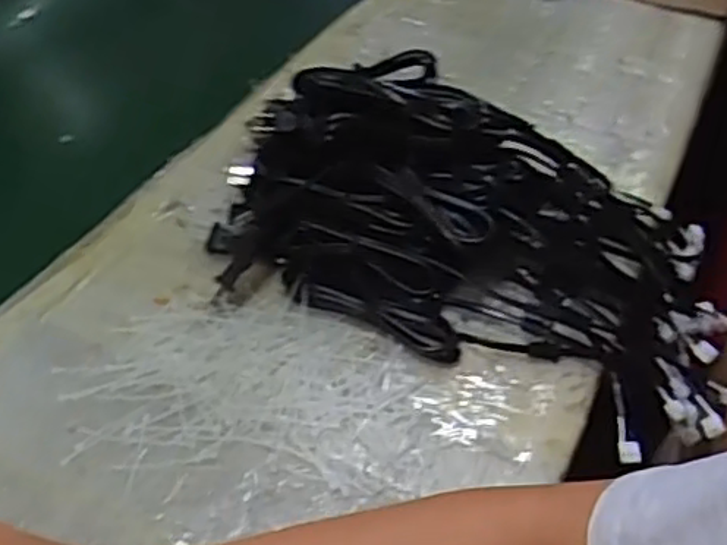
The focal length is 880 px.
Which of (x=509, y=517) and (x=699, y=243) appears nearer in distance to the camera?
(x=509, y=517)

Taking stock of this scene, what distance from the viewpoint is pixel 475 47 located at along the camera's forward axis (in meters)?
1.033

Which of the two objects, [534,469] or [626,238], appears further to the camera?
[626,238]

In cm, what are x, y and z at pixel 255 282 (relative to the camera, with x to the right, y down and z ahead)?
(-8.4, 0.7, 68.9)

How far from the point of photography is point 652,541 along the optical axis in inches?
16.00

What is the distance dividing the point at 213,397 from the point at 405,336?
15.4cm

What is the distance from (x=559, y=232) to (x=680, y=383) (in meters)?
0.169

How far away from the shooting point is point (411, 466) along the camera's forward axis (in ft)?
1.903

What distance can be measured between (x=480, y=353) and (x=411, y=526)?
20.7 centimetres

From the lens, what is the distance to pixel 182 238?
72.4cm

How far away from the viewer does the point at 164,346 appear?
0.631 m

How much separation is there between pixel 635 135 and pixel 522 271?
1.024 ft

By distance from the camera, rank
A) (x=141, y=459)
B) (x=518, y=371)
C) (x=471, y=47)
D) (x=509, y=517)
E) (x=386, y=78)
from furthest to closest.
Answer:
(x=471, y=47) > (x=386, y=78) > (x=518, y=371) > (x=141, y=459) > (x=509, y=517)

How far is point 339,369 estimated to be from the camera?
0.631 m

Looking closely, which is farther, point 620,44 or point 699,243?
point 620,44

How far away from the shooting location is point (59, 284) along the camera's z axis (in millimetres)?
673

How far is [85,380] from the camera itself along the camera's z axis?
60.5 cm

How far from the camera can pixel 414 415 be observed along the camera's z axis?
611 mm

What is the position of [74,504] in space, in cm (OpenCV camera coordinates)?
(-17.8, 14.3, 53.6)

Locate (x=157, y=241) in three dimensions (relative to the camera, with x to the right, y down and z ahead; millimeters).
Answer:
(-171, -26, 725)

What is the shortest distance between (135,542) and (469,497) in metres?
0.200

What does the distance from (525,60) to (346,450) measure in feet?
2.032

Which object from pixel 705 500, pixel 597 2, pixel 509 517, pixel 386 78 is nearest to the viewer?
pixel 705 500
